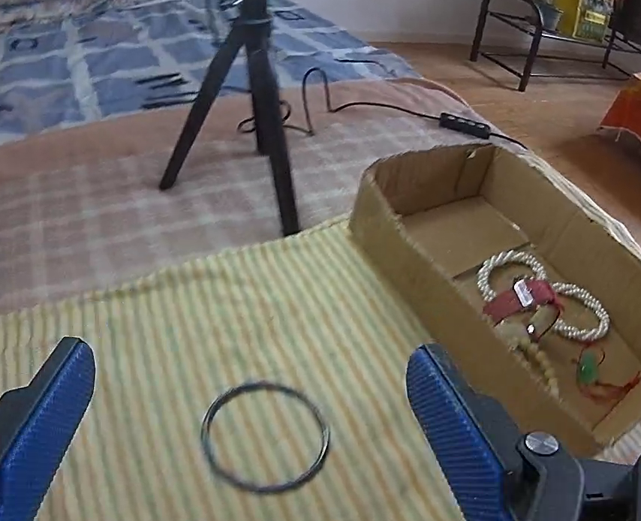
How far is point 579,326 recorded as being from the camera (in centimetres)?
33.5

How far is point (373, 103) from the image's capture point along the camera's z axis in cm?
57.8

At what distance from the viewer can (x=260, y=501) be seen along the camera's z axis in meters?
0.22

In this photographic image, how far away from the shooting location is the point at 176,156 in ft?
1.27

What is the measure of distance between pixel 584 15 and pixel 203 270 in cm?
227.6

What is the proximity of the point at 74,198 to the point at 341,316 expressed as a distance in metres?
0.25

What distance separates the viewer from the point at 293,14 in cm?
96.3

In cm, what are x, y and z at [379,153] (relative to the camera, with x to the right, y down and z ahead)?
(6.6, -11.4, 49.1)

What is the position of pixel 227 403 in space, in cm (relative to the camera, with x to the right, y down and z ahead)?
(-5.2, 8.4, 25.9)

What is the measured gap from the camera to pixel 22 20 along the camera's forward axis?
0.77 metres

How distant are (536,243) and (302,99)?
33.7 centimetres

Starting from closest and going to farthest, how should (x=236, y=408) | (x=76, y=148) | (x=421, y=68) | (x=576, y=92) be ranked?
(x=236, y=408), (x=76, y=148), (x=421, y=68), (x=576, y=92)

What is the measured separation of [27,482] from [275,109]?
31.2cm

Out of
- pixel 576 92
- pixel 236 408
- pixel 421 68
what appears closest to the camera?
pixel 236 408

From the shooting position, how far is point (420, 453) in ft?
0.83

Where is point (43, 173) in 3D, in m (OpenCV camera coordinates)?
(-0.267, -0.083, 0.386)

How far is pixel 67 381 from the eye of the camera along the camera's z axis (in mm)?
90

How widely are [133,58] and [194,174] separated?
39.7 cm

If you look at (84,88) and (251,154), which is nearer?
(251,154)

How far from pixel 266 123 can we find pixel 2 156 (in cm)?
29.8

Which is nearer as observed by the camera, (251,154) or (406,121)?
(251,154)

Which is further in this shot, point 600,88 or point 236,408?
point 600,88

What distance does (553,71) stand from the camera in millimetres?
2041
